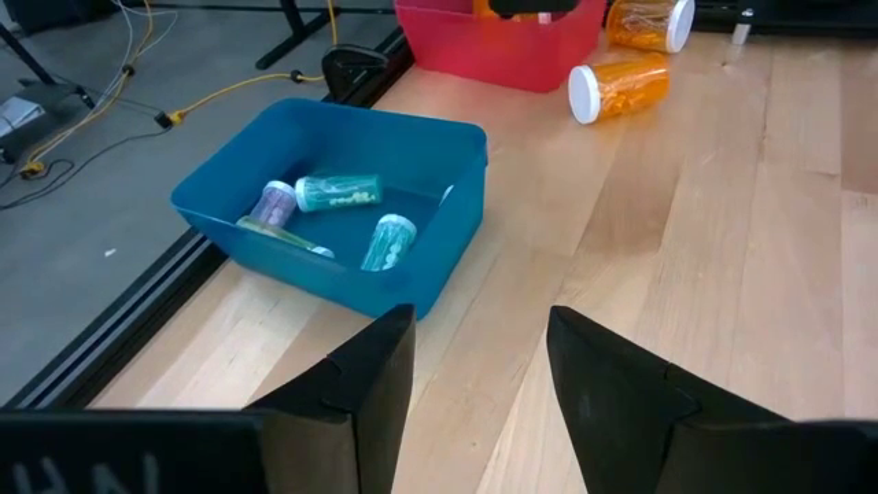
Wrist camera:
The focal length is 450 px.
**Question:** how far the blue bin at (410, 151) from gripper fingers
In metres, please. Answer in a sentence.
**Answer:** The blue bin at (410, 151) lies roughly 0.237 meters from the fingertips.

